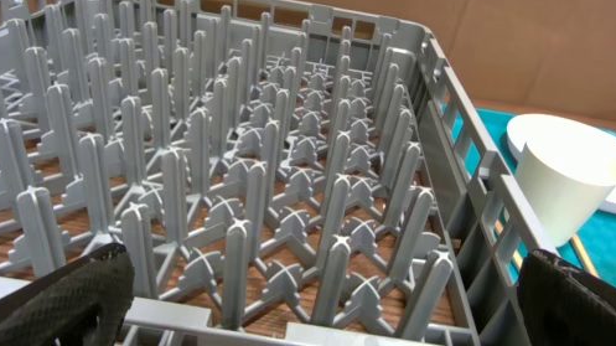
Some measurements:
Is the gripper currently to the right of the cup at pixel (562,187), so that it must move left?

No.

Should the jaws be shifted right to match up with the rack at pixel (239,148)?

No.

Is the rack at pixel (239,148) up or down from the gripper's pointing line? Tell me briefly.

Move the gripper down.

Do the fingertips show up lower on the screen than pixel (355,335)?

No.

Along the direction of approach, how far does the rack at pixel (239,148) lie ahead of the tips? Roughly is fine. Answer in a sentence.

The forward offset of the rack at pixel (239,148) from the gripper's fingertips along the gripper's pointing direction is 0.27 m.

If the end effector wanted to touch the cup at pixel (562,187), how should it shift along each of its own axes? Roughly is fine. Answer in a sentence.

It's 0.18 m right, 0.11 m down and 0.19 m forward in the gripper's frame.

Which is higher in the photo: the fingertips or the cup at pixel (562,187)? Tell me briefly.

In the photo, the cup at pixel (562,187) appears higher than the fingertips.

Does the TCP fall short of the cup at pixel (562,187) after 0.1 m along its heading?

Yes.

